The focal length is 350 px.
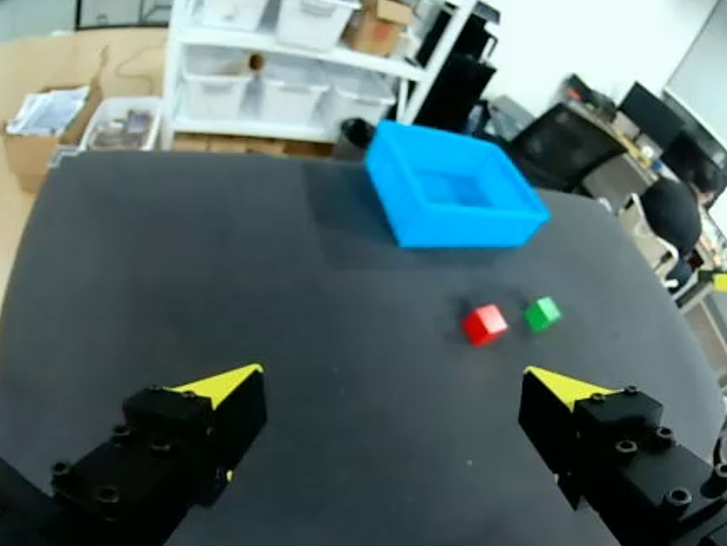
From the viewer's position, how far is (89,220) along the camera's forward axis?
0.866 feet

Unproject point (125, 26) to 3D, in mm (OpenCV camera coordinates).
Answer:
(-2128, -2015, 1959)

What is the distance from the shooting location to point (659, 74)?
1987 mm

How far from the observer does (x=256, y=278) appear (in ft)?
1.016

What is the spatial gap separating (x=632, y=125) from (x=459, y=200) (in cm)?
304.8

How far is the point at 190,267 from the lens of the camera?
28.8 centimetres

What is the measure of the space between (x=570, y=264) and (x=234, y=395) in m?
0.590

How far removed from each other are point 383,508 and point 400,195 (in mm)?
321

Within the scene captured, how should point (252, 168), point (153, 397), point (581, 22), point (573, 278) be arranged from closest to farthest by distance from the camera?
point (153, 397) < point (252, 168) < point (573, 278) < point (581, 22)

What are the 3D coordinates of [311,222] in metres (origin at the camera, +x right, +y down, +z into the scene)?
(-0.057, -0.054, 0.379)

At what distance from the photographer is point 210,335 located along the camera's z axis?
261mm

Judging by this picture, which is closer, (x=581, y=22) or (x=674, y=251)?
(x=674, y=251)

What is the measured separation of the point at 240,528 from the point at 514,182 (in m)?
0.542

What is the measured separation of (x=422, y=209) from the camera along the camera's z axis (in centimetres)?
35.9

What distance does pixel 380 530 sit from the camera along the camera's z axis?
0.216 meters

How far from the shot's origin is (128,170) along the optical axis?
31.8 centimetres

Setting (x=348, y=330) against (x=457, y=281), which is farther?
(x=457, y=281)

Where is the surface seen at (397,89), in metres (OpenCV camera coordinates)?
(0.168, -0.979, 1.716)

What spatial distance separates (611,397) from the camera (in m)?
0.067

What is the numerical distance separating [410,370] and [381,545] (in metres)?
0.159

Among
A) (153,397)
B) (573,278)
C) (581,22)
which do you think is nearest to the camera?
(153,397)

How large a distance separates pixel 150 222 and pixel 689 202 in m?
2.064
